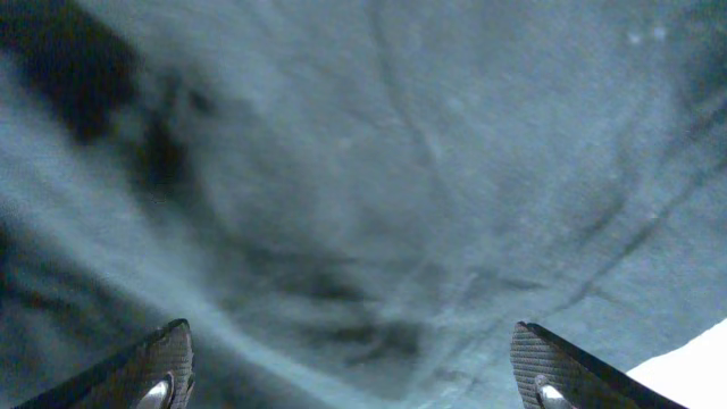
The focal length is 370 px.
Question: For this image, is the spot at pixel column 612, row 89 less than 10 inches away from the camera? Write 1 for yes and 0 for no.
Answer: 1

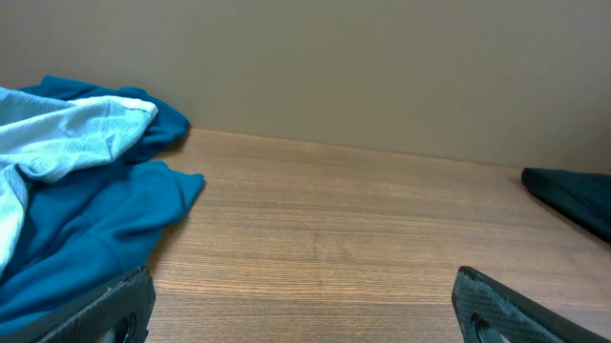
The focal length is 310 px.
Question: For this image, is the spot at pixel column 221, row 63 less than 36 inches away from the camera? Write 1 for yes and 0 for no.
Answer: 1

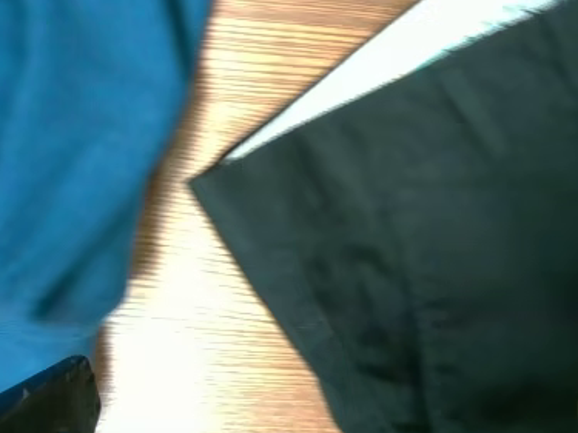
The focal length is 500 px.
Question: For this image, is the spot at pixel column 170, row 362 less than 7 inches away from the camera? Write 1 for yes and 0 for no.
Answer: 0

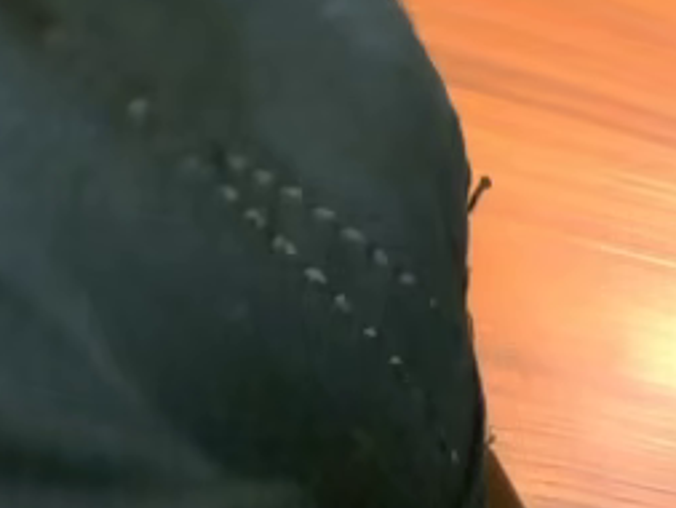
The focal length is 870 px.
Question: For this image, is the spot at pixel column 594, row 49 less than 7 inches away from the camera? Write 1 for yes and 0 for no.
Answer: 0

